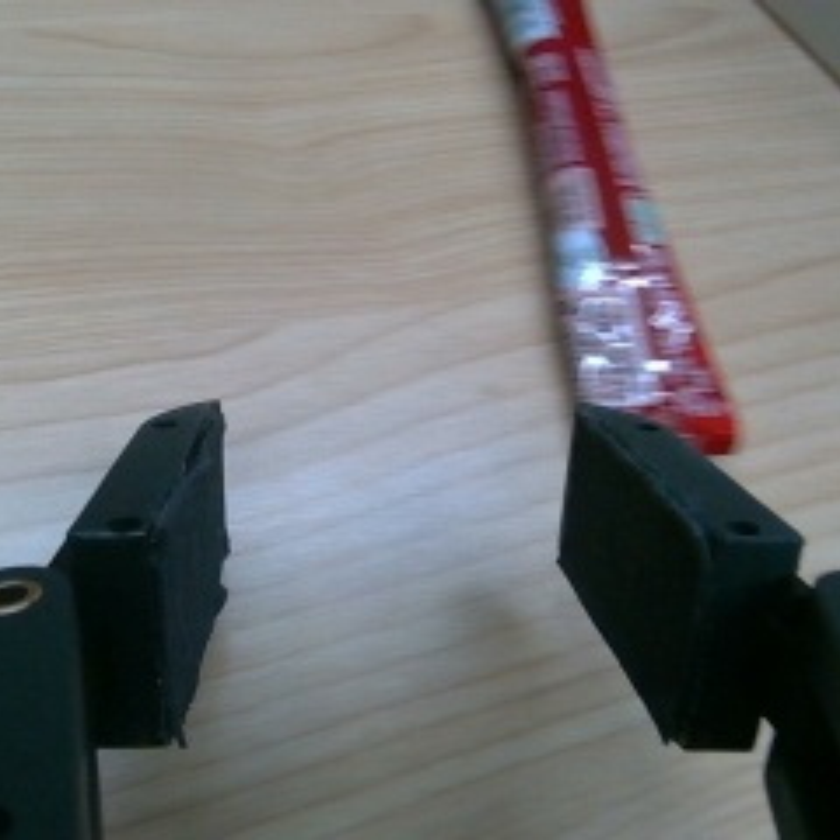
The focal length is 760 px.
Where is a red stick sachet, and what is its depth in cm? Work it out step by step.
Position in the image: (614, 264)
Opposite edges: (546, 250), (657, 209)
Apparent span = sqrt((657 - 546)**2 + (250 - 209)**2) = 118 px
Actual span ~ 2.3 cm
Distance from the camera = focal length * actual span / apparent span = 760 * 2.3 / 118 = 14.8 cm
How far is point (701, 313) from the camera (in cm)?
15.6
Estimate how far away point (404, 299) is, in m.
0.15
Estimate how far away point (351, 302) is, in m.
0.14
